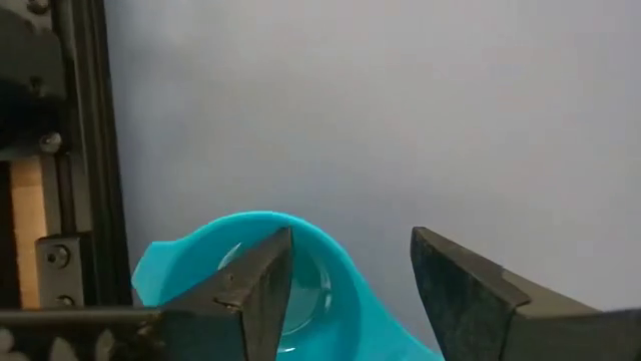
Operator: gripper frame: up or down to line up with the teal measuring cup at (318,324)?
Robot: Down.
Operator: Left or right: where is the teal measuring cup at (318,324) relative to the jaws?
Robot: Left.
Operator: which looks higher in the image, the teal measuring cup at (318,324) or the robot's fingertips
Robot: The robot's fingertips.
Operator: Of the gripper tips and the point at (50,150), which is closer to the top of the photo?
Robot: The point at (50,150).
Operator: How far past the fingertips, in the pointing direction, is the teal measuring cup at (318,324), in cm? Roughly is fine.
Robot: Approximately 1cm.
